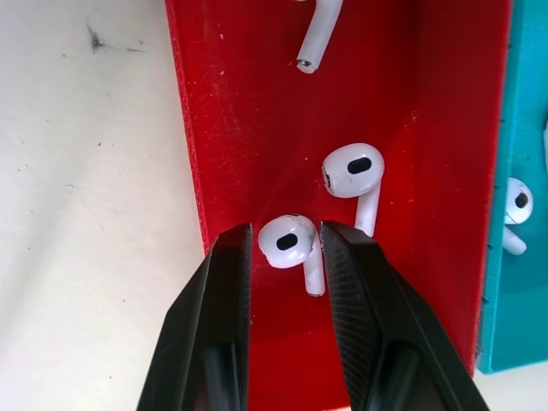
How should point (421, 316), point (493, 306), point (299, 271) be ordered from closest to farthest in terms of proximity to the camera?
point (421, 316), point (493, 306), point (299, 271)

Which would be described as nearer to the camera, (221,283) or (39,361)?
(221,283)

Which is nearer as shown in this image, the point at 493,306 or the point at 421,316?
the point at 421,316

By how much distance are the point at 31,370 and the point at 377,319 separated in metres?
0.143

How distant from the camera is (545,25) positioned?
0.112 m

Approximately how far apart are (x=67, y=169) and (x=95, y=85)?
0.030 metres

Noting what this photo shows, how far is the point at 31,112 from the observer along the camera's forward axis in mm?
107

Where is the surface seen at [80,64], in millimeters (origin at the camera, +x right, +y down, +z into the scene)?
(-61, -45, 106)

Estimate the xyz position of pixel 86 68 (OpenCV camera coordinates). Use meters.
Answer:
(-0.059, -0.044, 0.106)

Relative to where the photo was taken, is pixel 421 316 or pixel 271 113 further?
pixel 271 113

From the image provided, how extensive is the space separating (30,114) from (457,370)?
13.4cm

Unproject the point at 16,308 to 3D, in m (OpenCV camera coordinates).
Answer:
(-0.096, 0.039, 0.124)

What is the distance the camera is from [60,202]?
11.6 cm

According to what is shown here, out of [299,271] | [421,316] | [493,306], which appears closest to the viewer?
[421,316]

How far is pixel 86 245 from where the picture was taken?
12.2 centimetres

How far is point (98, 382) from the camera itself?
138 millimetres

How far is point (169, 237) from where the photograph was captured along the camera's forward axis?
127 mm

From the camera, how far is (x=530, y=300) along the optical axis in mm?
131

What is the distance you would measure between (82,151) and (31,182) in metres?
0.021

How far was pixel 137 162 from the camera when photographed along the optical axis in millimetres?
117

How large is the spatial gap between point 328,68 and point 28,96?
98mm

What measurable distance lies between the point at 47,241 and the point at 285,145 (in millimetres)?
92

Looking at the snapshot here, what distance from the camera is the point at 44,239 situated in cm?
11.9
